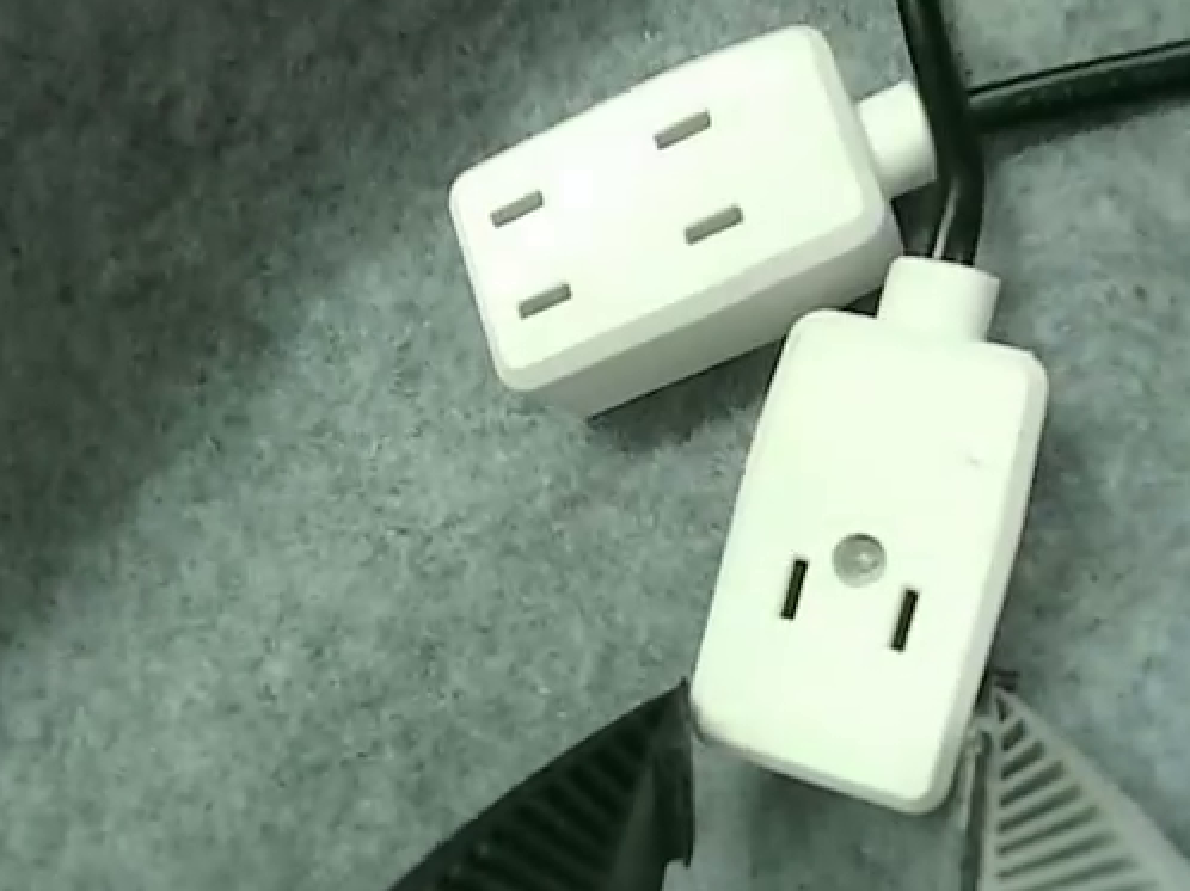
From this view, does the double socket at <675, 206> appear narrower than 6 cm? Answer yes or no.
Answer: Yes
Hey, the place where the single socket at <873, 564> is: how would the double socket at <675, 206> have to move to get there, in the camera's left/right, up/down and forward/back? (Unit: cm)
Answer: Right: 2.1 cm, down: 3.8 cm, back: 0.5 cm
